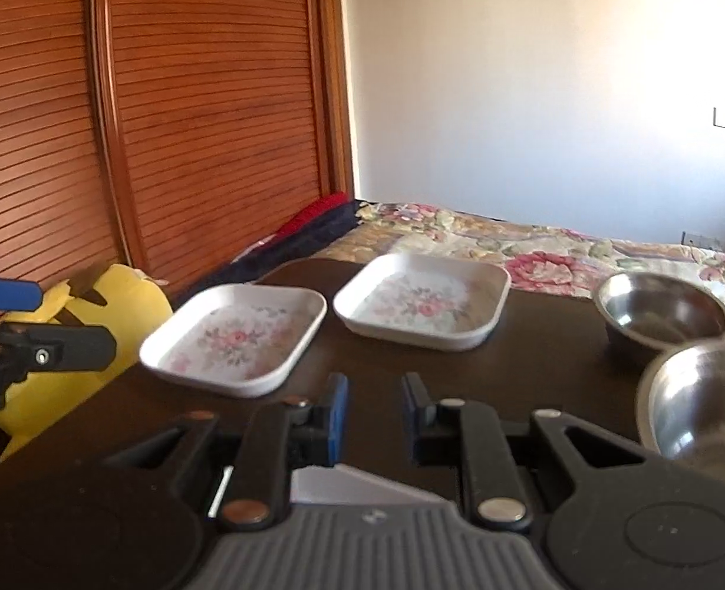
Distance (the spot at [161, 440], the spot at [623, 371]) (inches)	12.8
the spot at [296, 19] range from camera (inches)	41.8
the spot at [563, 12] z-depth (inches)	58.2
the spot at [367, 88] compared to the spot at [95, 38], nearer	spot at [95, 38]
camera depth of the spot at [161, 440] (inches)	3.1
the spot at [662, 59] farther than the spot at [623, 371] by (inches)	41.1
